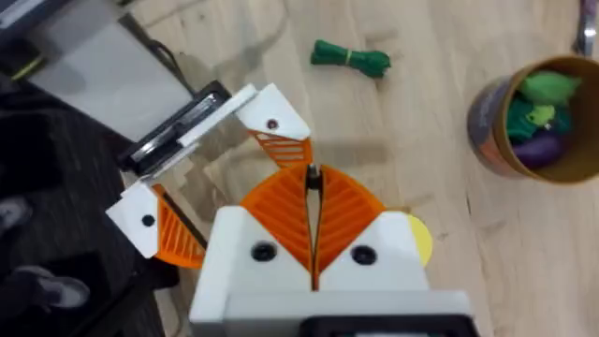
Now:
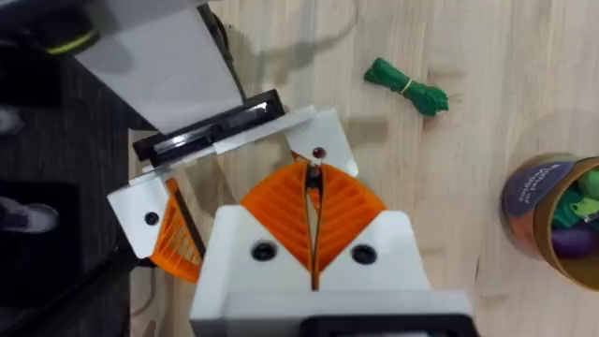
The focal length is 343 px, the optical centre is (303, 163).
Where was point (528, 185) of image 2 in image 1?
[483, 111]
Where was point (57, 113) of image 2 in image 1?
[61, 190]
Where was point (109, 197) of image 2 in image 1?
[108, 211]
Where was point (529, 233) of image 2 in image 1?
[496, 153]
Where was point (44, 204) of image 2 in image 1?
[75, 278]
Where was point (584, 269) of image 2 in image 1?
[557, 170]
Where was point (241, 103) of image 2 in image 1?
[191, 98]
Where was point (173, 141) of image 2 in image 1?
[146, 148]
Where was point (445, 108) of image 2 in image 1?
[388, 65]
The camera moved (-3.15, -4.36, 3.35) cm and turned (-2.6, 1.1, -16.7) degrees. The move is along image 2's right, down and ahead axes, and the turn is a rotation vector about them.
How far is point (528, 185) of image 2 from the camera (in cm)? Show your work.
In image 1: (483, 111)
Lens distortion: small
Corrected for the turn = (483, 111) rotated by (2.6, -1.1, 16.7) degrees = (485, 149)
Parallax in x = 485 − 528 = -43 px
Pixels from centre = 485 − 303 = 182 px
Depth = (focal length × move right − pixels from centre × move ahead) ÷ parallax = (343 × (-3.15) − 182 × 3.35) ÷ (-43) = (-1080.45 − 609.7) ÷ (-43) = -1690.15 ÷ (-43) = 39.3 cm
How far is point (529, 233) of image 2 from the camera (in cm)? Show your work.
In image 1: (496, 153)
Lens distortion: small
Corrected for the turn = (496, 153) rotated by (2.6, -1.1, 16.7) degrees = (484, 192)
Parallax in x = 484 − 529 = -45 px
Pixels from centre = 484 − 303 = 181 px
Depth = (focal length × move right − pixels from centre × move ahead) ÷ parallax = (343 × (-3.15) − 181 × 3.35) ÷ (-45) = (-1080.45 − 606.35) ÷ (-45) = -1686.8 ÷ (-45) = 37.5 cm
